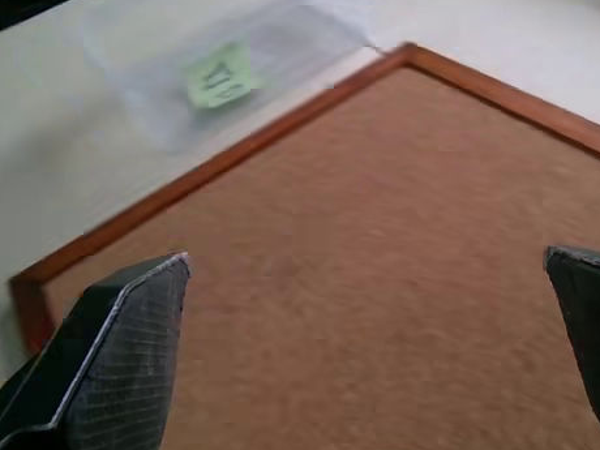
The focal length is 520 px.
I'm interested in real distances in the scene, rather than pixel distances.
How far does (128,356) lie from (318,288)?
6.65 inches

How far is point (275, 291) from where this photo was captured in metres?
0.243

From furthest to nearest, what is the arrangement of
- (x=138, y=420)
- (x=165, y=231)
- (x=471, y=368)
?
(x=165, y=231) → (x=471, y=368) → (x=138, y=420)

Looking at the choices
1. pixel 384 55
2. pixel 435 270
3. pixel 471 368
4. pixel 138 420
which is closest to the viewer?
pixel 138 420

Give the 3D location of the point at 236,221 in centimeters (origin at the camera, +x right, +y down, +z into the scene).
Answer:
(-3.4, -0.2, 28.4)

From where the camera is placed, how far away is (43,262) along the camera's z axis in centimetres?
30.1

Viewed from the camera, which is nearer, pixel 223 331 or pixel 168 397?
pixel 168 397

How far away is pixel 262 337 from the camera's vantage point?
22.8 centimetres

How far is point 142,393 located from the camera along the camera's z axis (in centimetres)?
7.6

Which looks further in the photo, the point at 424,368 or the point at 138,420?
the point at 424,368

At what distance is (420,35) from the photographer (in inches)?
14.16

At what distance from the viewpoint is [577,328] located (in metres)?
0.088

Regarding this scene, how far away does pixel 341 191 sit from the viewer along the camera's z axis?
27.9cm

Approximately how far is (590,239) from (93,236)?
0.264 m

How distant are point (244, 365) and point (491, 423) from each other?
0.102 meters

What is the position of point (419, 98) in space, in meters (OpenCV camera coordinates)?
(0.074, -0.079, 0.316)

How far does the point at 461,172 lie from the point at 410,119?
2.28 inches

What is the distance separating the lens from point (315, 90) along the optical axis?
13.88 inches

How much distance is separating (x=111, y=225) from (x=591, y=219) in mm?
258

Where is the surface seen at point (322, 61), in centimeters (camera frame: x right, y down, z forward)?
(1.7, -11.7, 37.1)

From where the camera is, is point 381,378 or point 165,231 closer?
point 381,378

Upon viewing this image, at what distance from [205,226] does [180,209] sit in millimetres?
25

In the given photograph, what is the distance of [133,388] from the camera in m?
0.072
